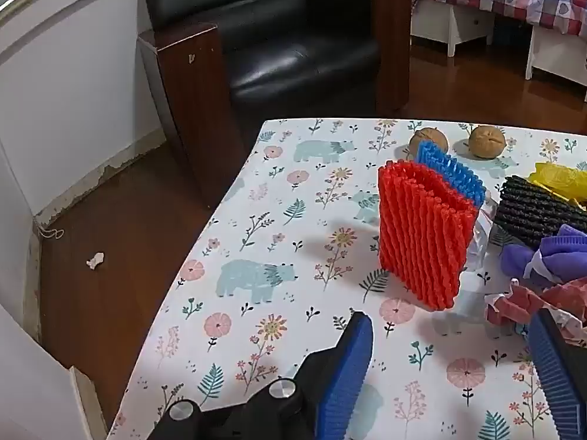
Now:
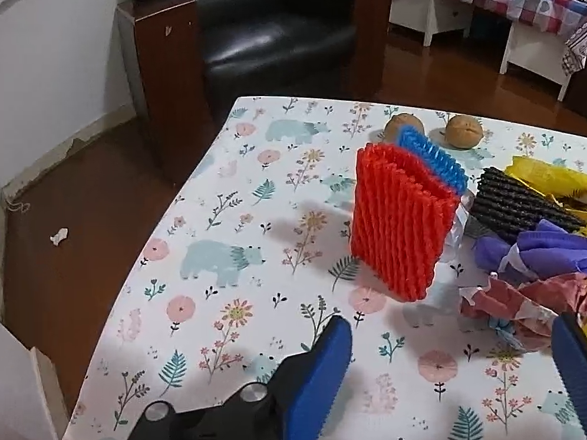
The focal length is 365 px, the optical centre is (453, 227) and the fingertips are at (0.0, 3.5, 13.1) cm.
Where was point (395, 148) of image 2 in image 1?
[414, 165]
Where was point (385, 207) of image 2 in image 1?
[408, 221]
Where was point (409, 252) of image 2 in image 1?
[434, 264]
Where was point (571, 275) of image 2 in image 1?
out of view
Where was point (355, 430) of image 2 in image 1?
[385, 435]
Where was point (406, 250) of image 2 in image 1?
[430, 262]
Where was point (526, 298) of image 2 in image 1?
[546, 302]
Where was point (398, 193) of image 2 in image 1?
[419, 207]
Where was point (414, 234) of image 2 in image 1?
[436, 246]
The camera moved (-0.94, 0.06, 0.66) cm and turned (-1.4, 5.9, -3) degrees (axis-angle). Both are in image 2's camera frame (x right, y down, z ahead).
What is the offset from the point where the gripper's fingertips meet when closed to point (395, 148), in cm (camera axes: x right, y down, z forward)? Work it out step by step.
Same point in image 1: (414, 165)
Lens distortion: small
With the camera's turn undone = (414, 165) rotated by (1.4, -5.9, 3) degrees = (379, 152)
Shift in x = 379 - 395 = -16 px
Pixels from centre = 379 - 453 = -74 px
Depth = (focal length · move right - pixels from centre · move ahead) / shift = (365 · (-0.94) - (-74) · 0.66) / (-16) = (-343.1 - (-48.84)) / (-16) = -294.26 / (-16) = 18.4 cm
Right of the camera = (x - centre x) · depth / focal length = (395 - 453) · 18.4 / 365 = -2.9 cm
Down from the camera = (y - centre y) · depth / focal length = (148 - 227) · 18.4 / 365 = -4.0 cm
Offset = (right, down, depth) - fingertips = (-2.9, -4.0, 18.4) - (0.0, 3.5, 13.1) = (-2.9, -7.5, 5.3) cm
Would closing now pinch that exact spot? no
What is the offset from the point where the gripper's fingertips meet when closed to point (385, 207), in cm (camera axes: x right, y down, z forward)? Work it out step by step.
Same point in image 1: (408, 221)
Lens distortion: small
With the camera's turn undone = (408, 221) rotated by (1.4, -5.9, 3) degrees = (370, 208)
Shift in x = 370 - 385 = -15 px
Pixels from centre = 370 - 453 = -83 px
Depth = (focal length · move right - pixels from centre · move ahead) / shift = (365 · (-0.94) - (-83) · 0.66) / (-15) = (-343.1 - (-54.78)) / (-15) = -288.32 / (-15) = 19.2 cm
Right of the camera = (x - centre x) · depth / focal length = (385 - 453) · 19.2 / 365 = -3.6 cm
Down from the camera = (y - centre y) · depth / focal length = (207 - 227) · 19.2 / 365 = -1.1 cm
Offset = (right, down, depth) - fingertips = (-3.6, -1.1, 19.2) - (0.0, 3.5, 13.1) = (-3.6, -4.6, 6.1) cm
Would closing now pinch that exact spot? no
